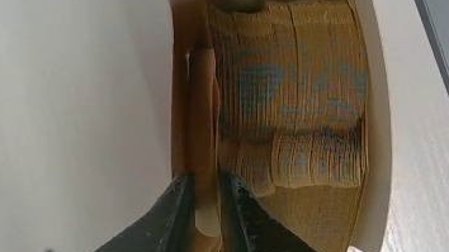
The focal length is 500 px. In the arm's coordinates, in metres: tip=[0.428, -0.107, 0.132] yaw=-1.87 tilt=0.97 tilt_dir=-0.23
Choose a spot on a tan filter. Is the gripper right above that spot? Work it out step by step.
Tan filter: at (206, 224)
Going straight down, the gripper lands at: (207, 184)
Error right in the picture ≈ 0.000 m
Error up in the picture ≈ -0.013 m
Picture right, in the arm's axes = (cos(yaw), sin(yaw)) = (cos(-1.87), sin(-1.87)) = (-0.295, -0.956)
Picture up, in the arm's axes = (-sin(yaw), cos(yaw)) = (0.956, -0.295)
Move = error right × picture right + error up × picture up = 0.000 × (-0.295, -0.956) + (-0.013) × (0.956, -0.295) = (-0.012, 0.004) m
Goal = tip + move = (0.428, -0.107) + (-0.012, 0.004) = (0.416, -0.103) m
Distance to move = √((-0.012)² + 0.004²) = 0.013 m
Lined up (within 0.02 m)? 0.013 < 0.02, so yes
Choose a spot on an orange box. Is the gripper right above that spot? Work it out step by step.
Orange box: at (373, 75)
Going straight down, the gripper lands at: (207, 184)
Error right in the picture ≈ 0.049 m
Error up in the picture ≈ 0.031 m
Picture right, in the arm's axes = (cos(yaw), sin(yaw)) = (cos(-1.87), sin(-1.87)) = (-0.295, -0.956)
Picture up, in the arm's axes = (-sin(yaw), cos(yaw)) = (0.956, -0.295)
Move = error right × picture right + error up × picture up = 0.049 × (-0.295, -0.956) + 0.031 × (0.956, -0.295) = (0.015, -0.056) m
Goal = tip + move = (0.428, -0.107) + (0.015, -0.056) = (0.443, -0.163) m
Distance to move = √(0.015² + (-0.056)²) = 0.058 m
Lined up (within 0.02 m)? 0.058 ≥ 0.02, so no
